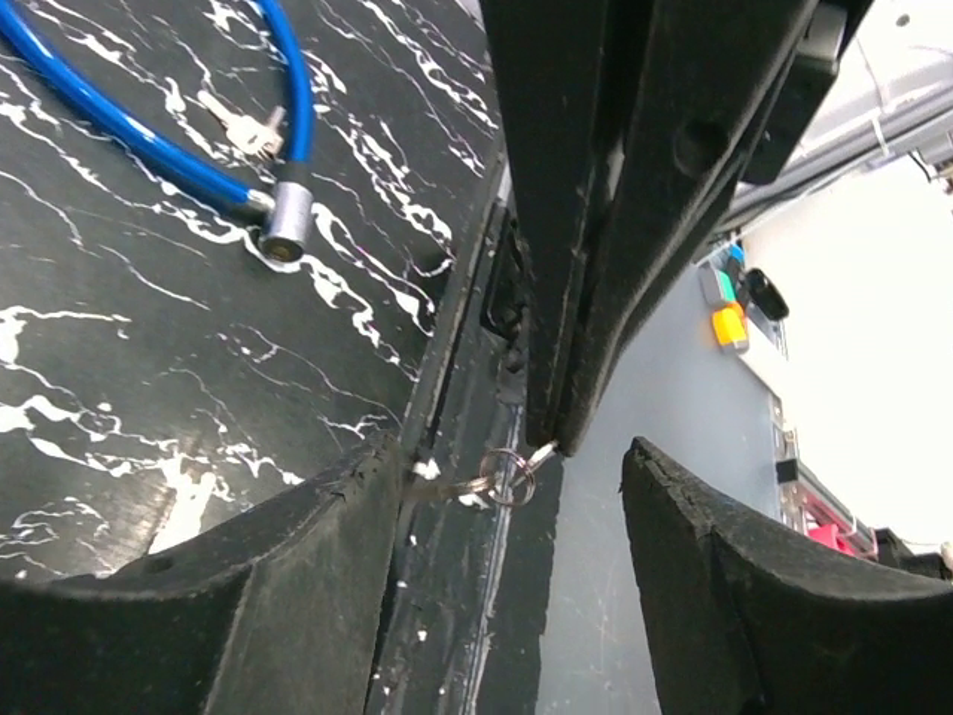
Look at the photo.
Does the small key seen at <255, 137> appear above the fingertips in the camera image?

yes

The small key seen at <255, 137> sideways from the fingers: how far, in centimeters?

left 15.5

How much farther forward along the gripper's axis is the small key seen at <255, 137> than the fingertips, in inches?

10.5

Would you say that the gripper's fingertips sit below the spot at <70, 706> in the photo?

no

